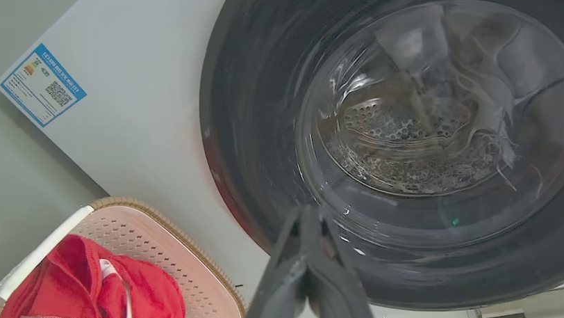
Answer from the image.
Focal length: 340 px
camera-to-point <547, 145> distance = 33.1 cm.
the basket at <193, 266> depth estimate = 48.4 cm.
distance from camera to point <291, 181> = 41.5 cm.
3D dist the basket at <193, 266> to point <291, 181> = 20.0 cm.
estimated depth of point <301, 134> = 39.4 cm.
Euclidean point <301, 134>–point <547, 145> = 25.7 cm.
